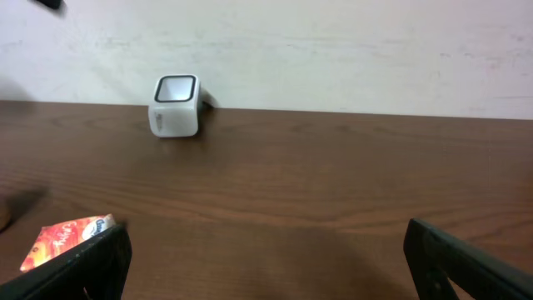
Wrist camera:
**What's the straight-line gap from fingertip to the orange packet? Round it.**
11 inches

